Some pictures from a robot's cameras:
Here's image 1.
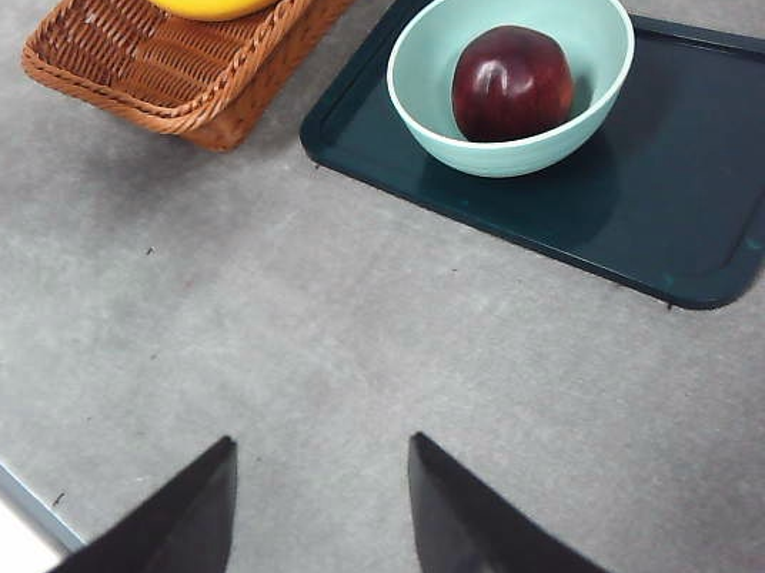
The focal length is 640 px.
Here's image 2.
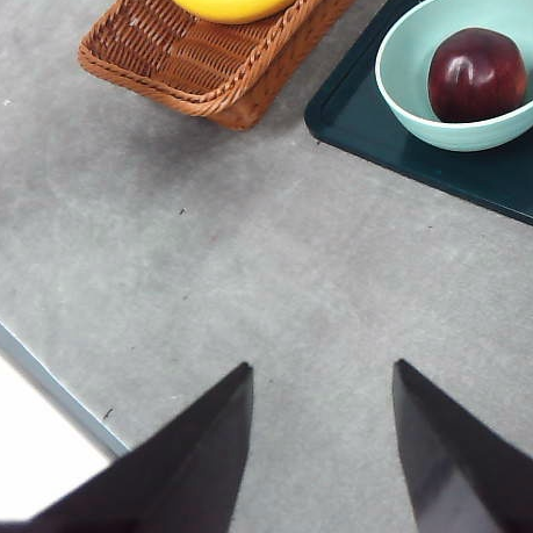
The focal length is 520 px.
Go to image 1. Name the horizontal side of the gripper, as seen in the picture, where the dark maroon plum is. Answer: Right
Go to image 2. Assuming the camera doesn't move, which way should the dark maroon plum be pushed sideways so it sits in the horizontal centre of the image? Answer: Left
